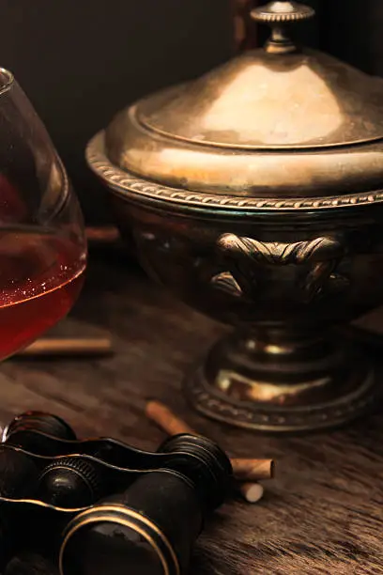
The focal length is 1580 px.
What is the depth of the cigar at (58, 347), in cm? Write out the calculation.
Endpoints: (20, 350), (111, 350)
True size ≈ 4.7 cm
Size in the image = 111 - 20 = 91 px
Depth = focal length · true size / size in the image = 1580 · 4.7 / 91 = 81.6 cm
